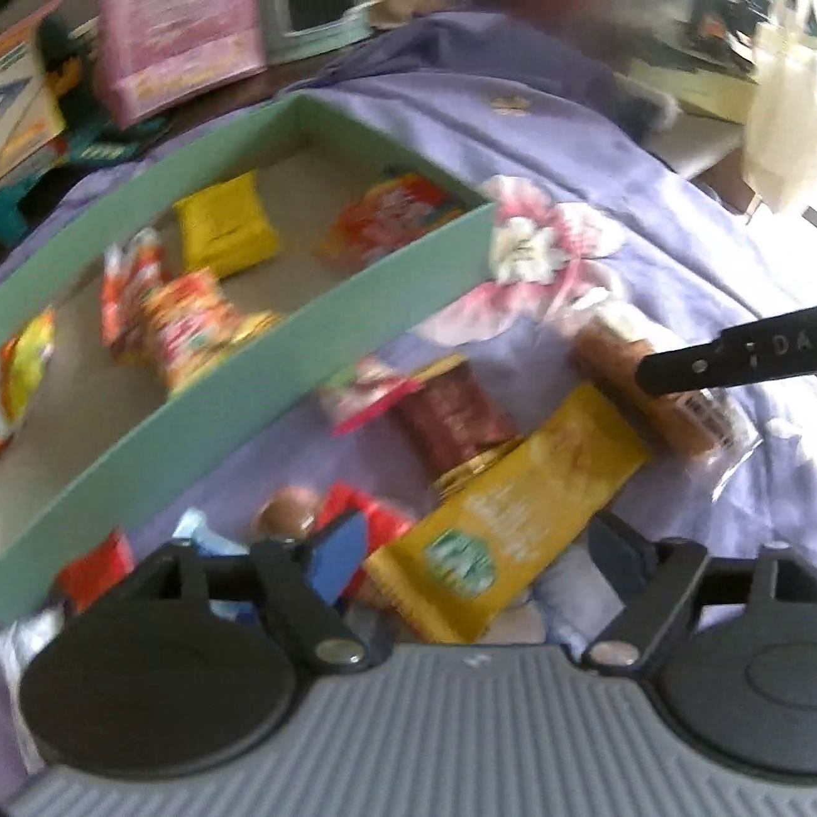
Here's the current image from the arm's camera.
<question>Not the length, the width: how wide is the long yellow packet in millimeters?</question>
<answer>47</answer>
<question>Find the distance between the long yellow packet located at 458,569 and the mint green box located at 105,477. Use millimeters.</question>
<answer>161</answer>
